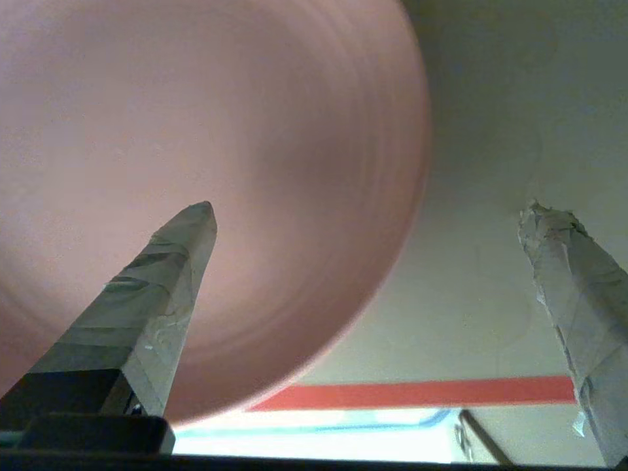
* **pixel (600, 202) z-depth:** 158 millimeters
* **depth to pixel (116, 34):** 178 millimeters
* **pixel (65, 350) depth (from camera):** 80 millimeters
* **pixel (76, 273) observed depth:** 169 millimeters
* **camera-to-pixel (366, 356) distance:** 161 millimeters
